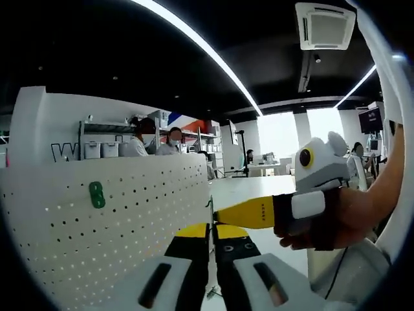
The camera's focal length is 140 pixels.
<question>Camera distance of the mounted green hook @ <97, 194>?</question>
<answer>around 0.5 feet</answer>
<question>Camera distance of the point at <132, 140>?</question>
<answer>around 3.9 feet</answer>
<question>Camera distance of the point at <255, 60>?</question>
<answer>around 7.6 feet</answer>
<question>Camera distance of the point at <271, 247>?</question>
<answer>around 1.3 feet</answer>
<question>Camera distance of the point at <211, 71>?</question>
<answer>around 8.5 feet</answer>
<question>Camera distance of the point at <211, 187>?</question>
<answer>around 5.1 feet</answer>
